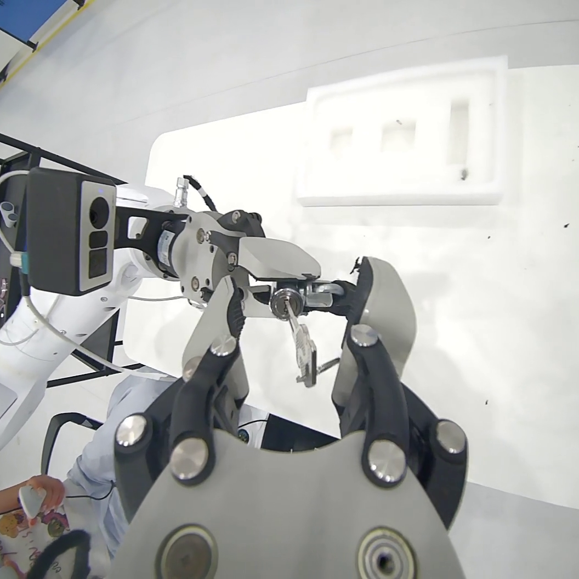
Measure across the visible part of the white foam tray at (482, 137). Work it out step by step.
Physical size: about 29.5 cm
Edge pixels: (308, 132), (503, 130)
Size in pixels = sqrt((503 - 308)^2 + (132 - 130)^2) = 195 px
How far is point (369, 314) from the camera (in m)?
0.098
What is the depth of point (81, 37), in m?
2.413
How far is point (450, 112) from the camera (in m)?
0.366
